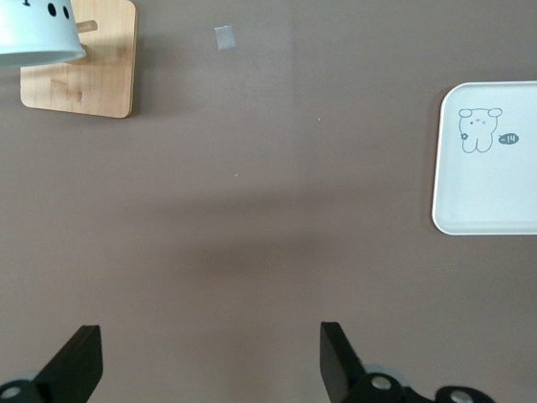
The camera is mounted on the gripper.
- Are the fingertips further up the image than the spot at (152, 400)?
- yes
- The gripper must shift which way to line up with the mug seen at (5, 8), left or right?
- left
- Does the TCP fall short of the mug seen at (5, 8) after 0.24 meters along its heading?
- no
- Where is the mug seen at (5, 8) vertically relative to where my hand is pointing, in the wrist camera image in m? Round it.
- up by 0.18 meters
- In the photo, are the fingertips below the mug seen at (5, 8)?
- yes
